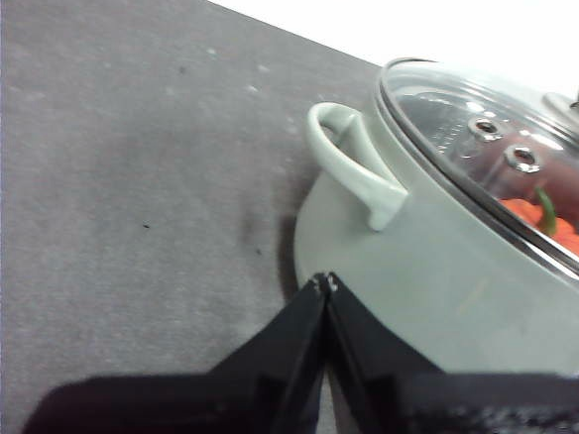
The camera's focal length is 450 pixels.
<question>Is the steamer at (446, 276) farther from the camera than the orange pumpkin at (561, 232)? Answer farther if so, closer if not.</question>
<answer>Closer.</answer>
<question>Which side of the image would the orange pumpkin at (561, 232) move toward on its way to the steamer at (446, 276), the left or the right?</question>
<answer>Left.</answer>
